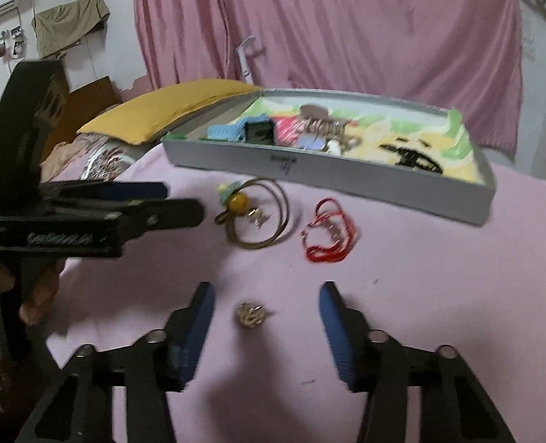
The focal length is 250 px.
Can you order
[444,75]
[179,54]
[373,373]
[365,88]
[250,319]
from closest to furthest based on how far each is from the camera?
[373,373] < [250,319] < [444,75] < [365,88] < [179,54]

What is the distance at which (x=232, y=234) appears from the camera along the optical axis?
18.5 centimetres

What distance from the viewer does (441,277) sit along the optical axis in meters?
0.13

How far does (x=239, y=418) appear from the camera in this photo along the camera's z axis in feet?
0.30

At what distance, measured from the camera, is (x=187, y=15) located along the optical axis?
3.923 feet

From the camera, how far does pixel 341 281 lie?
14.6cm

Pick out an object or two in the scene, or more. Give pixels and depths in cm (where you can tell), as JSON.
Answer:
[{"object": "bead charm", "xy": [258, 214], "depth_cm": 19.2}, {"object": "red cord bracelet", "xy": [328, 235]}, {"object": "small gold earring", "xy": [249, 313], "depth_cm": 13.6}, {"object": "grey shallow box", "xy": [344, 177], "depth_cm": 19.5}]

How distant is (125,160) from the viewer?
22.75 inches

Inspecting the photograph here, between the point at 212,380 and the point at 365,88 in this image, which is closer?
the point at 212,380

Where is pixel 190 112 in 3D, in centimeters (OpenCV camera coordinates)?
(-22.7, -30.3, 62.7)

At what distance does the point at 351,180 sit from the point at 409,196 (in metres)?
0.05

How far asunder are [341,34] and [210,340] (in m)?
1.40

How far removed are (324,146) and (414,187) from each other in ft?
0.36

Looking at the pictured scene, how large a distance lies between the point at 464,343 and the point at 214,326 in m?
0.14

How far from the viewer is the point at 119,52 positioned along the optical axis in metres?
1.70

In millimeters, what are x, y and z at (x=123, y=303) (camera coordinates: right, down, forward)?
(-103, 57, 146)

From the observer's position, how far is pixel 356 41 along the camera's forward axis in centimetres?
98.5

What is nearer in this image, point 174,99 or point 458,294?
point 458,294
